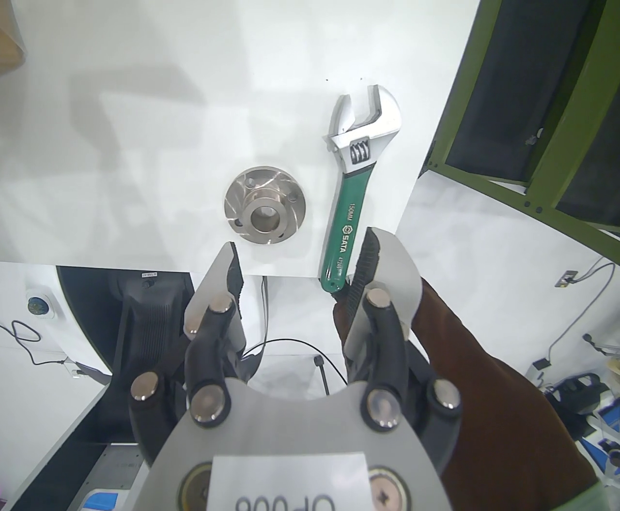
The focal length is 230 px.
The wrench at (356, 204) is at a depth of 16.3 cm.
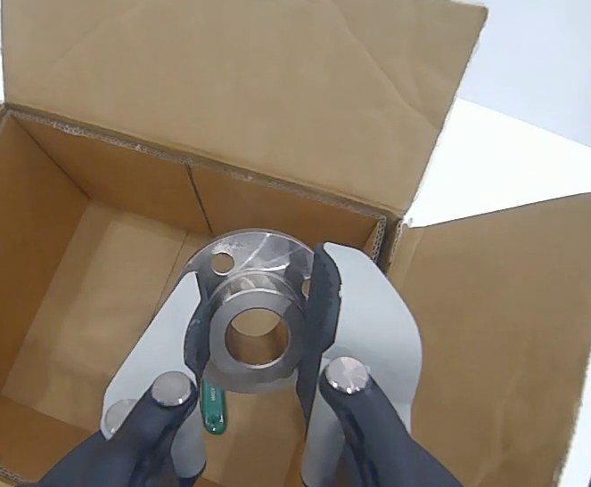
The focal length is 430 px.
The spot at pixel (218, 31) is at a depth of 27.0 cm.
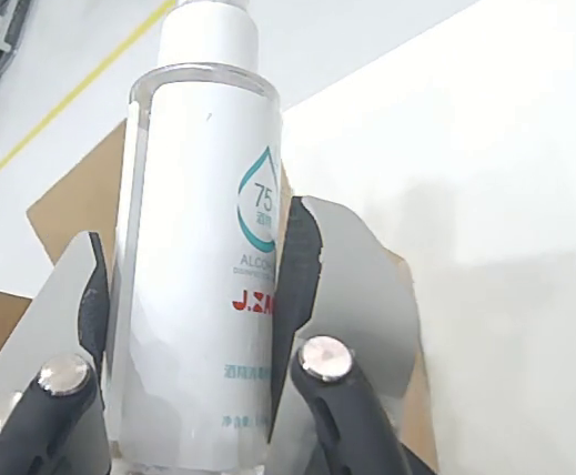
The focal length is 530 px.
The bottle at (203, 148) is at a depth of 11.3 cm.
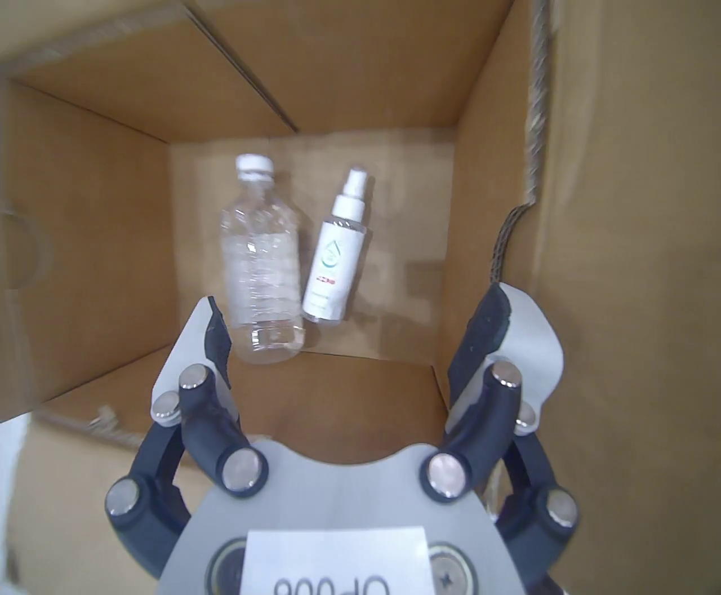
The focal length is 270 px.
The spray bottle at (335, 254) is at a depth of 21.5 cm.
